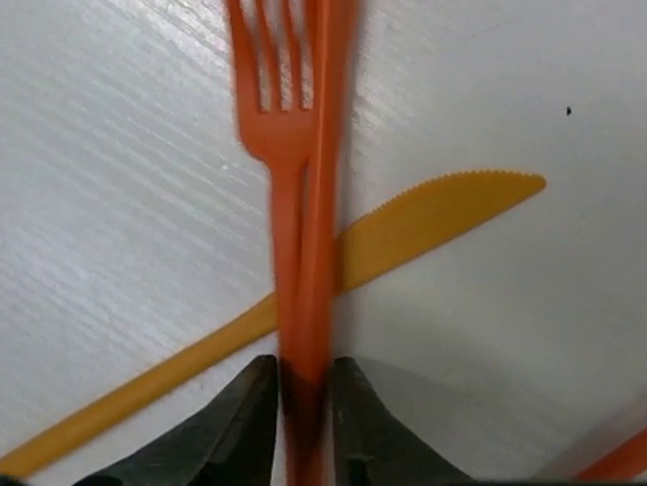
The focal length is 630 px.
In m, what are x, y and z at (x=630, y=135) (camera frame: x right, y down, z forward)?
(0.064, -0.022, 0.132)

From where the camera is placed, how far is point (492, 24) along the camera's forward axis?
133mm

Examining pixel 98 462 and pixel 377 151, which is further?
pixel 98 462

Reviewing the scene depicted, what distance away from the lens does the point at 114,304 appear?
0.155 metres

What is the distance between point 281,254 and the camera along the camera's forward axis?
0.468 feet

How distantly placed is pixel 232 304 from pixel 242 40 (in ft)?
0.195

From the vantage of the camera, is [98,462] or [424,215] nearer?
[424,215]

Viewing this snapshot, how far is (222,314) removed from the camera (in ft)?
0.494

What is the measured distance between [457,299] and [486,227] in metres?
0.017

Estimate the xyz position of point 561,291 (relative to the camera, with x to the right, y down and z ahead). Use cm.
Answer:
(5.3, 1.1, 13.8)

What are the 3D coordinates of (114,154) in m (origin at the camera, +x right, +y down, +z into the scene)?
(-0.049, -0.021, 0.149)

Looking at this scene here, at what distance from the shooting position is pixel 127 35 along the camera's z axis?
145 millimetres

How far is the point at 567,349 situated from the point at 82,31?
0.432 feet

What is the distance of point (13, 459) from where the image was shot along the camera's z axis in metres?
0.164

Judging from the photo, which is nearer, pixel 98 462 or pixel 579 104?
pixel 579 104

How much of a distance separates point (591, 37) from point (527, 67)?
14mm

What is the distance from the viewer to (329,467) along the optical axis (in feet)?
0.494

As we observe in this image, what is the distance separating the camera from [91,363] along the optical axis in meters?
0.158

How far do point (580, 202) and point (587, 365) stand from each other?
0.037m

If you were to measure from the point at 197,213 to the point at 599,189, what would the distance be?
9.0cm

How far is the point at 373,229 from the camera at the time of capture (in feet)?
0.465
